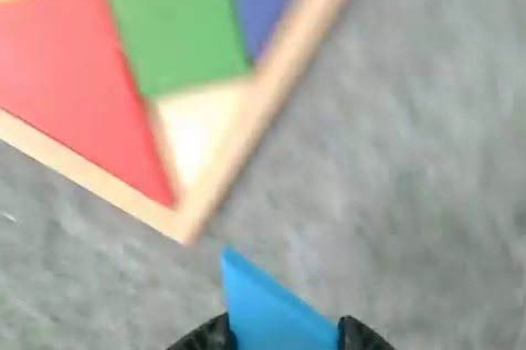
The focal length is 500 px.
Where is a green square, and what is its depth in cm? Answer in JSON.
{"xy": [178, 38], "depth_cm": 16.5}
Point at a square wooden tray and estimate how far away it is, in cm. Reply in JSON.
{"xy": [248, 130], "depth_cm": 17.8}
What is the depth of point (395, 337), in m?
0.222
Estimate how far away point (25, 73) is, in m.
0.160
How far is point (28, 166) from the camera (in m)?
0.180
